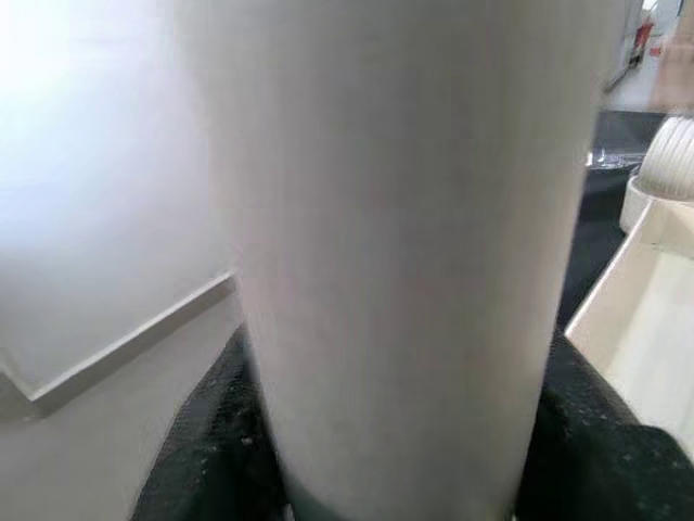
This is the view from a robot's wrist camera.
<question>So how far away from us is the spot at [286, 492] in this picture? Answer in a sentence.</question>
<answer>The distance between the lens and the spot at [286, 492] is 6.5 centimeters.</answer>
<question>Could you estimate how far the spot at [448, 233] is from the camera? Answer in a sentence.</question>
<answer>The estimated depth of the spot at [448, 233] from the camera is 4.7 centimeters.</answer>
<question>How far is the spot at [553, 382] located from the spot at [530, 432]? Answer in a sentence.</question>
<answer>The real-world distance between the spot at [553, 382] and the spot at [530, 432] is approximately 0.8 centimeters.</answer>
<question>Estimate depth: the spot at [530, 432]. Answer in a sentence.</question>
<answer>The distance from the camera to the spot at [530, 432] is 6.1 centimeters.</answer>
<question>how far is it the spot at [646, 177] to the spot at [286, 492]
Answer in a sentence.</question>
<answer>The 3D distance between the spot at [646, 177] and the spot at [286, 492] comes to 49.0 centimeters.</answer>
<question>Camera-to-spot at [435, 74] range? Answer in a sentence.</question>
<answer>From the lens, the spot at [435, 74] is about 4.1 centimeters away.</answer>
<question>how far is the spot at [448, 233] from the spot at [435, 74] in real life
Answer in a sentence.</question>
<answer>The estimated distance from the spot at [448, 233] to the spot at [435, 74] is 1.6 centimeters.</answer>
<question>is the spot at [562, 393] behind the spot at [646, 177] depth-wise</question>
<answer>nope</answer>
